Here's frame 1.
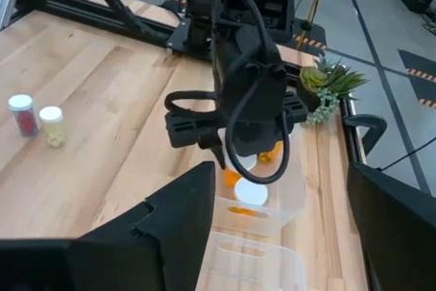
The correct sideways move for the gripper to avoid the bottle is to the right.
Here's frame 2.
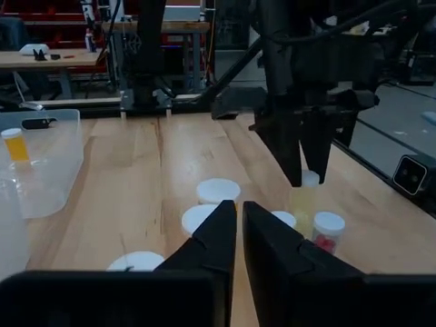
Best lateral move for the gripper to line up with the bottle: right.
